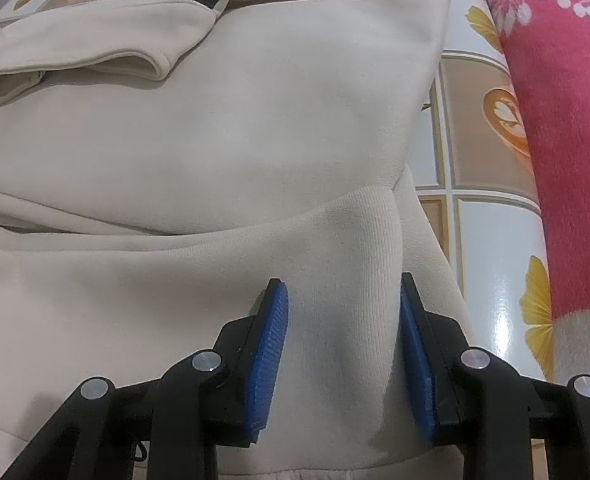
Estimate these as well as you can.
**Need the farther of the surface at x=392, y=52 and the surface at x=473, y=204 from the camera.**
the surface at x=392, y=52

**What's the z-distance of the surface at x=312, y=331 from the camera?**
4.4 inches

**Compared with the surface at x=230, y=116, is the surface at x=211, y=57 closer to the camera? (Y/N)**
N

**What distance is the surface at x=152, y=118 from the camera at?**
6.8 inches

